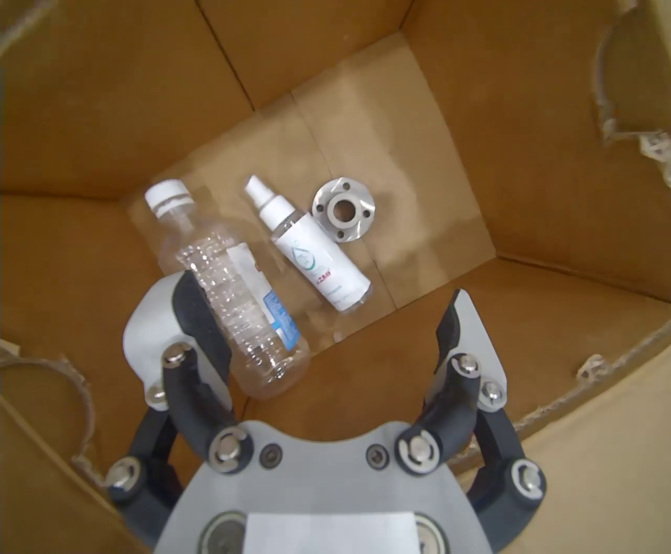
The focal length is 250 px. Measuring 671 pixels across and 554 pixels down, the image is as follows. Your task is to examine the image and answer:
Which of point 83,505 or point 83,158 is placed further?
point 83,158

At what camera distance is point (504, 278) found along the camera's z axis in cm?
20.9

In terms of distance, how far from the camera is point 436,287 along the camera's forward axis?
253 mm

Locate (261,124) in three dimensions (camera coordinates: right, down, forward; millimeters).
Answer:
(-56, -135, 213)

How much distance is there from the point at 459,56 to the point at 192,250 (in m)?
0.233

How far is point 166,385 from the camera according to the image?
0.073 m

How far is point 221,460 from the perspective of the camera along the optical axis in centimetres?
5.5

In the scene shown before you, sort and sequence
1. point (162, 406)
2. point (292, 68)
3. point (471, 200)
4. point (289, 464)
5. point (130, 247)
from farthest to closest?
point (471, 200), point (130, 247), point (292, 68), point (162, 406), point (289, 464)

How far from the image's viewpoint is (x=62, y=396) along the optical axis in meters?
0.113

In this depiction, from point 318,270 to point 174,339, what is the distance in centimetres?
13.4

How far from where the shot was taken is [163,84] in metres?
0.128

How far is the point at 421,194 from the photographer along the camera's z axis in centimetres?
23.4

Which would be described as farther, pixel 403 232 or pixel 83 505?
pixel 403 232

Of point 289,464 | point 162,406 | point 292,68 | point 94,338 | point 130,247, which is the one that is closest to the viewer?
point 289,464

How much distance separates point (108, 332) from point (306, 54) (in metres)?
0.231

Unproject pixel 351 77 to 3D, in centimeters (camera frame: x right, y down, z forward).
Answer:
(2.1, -17.3, 20.8)

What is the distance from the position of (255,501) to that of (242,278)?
6.07 inches

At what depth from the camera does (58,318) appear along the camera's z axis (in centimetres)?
12.9

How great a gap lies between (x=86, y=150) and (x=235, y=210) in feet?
0.352

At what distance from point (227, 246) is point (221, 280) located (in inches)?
1.02

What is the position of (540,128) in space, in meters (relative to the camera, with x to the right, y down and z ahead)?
(0.126, -0.089, 0.137)

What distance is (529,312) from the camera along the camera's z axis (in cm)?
16.2

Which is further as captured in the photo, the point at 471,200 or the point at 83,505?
the point at 471,200
